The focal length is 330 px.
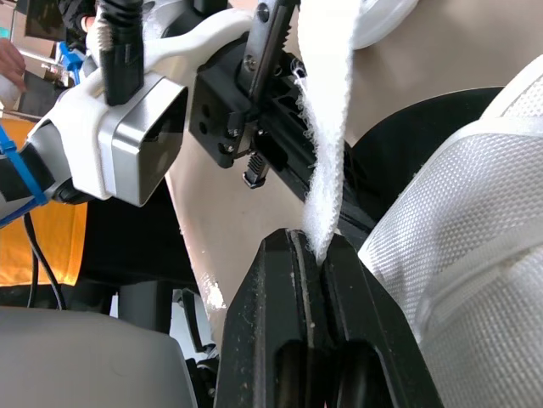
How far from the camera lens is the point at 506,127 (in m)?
0.100

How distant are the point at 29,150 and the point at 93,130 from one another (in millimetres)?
177

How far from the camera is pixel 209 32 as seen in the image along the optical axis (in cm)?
14.2

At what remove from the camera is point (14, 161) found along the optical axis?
9.22 inches

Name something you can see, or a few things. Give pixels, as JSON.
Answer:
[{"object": "white fuzzy strap", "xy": [327, 128]}]

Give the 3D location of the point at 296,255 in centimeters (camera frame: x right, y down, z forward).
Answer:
(0.5, 1.1, 7.4)

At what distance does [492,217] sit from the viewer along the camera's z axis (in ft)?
0.298

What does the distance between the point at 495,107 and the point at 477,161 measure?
2.2 centimetres

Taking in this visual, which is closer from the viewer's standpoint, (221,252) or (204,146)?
(204,146)

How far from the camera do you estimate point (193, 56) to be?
0.459 feet

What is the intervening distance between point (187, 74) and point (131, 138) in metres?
0.052

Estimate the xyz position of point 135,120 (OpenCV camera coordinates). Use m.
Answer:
(-0.045, -0.028, 0.108)

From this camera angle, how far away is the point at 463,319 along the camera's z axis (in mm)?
84

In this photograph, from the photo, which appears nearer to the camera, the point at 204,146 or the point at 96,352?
the point at 204,146

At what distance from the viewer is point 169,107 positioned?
4.70 inches

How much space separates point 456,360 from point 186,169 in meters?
0.281

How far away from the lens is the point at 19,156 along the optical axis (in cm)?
23.5

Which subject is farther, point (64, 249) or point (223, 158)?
point (64, 249)
